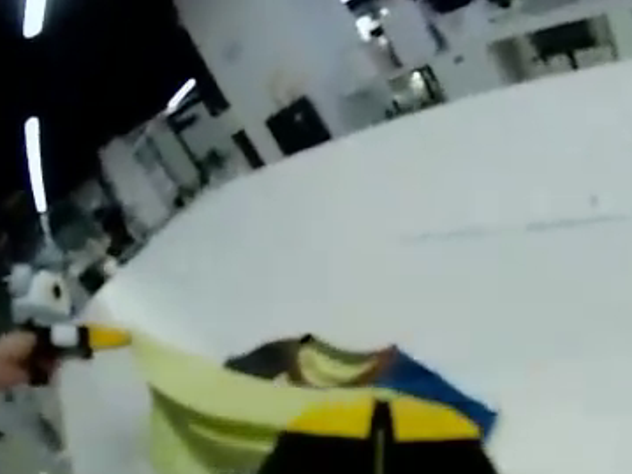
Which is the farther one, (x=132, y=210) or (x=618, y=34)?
(x=132, y=210)

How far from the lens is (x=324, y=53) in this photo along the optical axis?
2805 millimetres

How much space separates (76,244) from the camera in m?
4.767

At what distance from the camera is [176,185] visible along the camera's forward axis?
231.65 inches

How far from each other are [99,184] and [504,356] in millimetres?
6073

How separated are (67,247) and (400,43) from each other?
5.173 metres

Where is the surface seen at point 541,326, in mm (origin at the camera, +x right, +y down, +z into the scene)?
(179, 76, 252)

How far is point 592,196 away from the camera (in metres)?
0.329

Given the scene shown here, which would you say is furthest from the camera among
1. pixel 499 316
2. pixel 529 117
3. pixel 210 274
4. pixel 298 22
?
pixel 298 22

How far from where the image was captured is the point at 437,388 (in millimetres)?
259

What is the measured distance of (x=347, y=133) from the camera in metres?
2.902

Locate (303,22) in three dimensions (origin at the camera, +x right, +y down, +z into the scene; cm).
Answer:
(-15.8, -175.8, 268.0)

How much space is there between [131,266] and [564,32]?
11.269 ft

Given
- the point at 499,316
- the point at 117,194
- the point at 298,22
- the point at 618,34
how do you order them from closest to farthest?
the point at 499,316
the point at 618,34
the point at 298,22
the point at 117,194

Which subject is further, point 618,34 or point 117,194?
point 117,194

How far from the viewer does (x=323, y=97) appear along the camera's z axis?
2.770 meters

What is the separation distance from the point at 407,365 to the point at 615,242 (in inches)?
9.01

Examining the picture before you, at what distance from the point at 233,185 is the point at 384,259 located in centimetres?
133.4

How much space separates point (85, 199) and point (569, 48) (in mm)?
6354

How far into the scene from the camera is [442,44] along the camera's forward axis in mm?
2099

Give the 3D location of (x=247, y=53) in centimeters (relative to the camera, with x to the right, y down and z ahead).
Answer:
(-62.2, -151.7, 280.1)

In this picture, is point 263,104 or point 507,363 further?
point 263,104

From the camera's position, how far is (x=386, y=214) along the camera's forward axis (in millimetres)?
583
